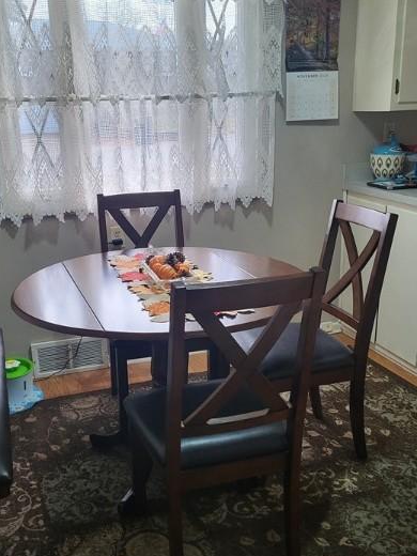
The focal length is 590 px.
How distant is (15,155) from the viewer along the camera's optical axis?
9.11 ft

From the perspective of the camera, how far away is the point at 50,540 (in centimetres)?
188

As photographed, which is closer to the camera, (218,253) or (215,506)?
(215,506)

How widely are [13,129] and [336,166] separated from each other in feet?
5.87

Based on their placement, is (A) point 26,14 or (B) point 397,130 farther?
(B) point 397,130

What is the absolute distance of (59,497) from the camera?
6.89 ft

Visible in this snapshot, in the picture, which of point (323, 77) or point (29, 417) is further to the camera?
point (323, 77)

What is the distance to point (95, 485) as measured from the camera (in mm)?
2166

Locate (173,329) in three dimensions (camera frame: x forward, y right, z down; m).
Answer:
(1.41, -0.08, 0.12)

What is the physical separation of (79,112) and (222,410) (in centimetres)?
173

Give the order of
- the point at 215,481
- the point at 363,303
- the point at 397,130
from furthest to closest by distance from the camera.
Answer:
the point at 397,130
the point at 363,303
the point at 215,481

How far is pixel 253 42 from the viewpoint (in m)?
3.08

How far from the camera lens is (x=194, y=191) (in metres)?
3.15

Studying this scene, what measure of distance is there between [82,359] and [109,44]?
1591 millimetres

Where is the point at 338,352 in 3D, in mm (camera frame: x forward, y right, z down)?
(2218, 485, 279)

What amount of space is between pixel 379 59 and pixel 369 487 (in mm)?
2193

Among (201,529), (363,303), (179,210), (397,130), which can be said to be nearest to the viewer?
(201,529)

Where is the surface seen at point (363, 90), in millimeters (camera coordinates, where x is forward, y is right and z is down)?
(3338, 847, -1029)

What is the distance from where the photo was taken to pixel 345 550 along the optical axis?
185 cm

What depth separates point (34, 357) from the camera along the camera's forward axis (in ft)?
10.0

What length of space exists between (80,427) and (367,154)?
2.23 metres

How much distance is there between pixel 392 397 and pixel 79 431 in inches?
58.1

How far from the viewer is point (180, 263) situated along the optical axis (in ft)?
7.31
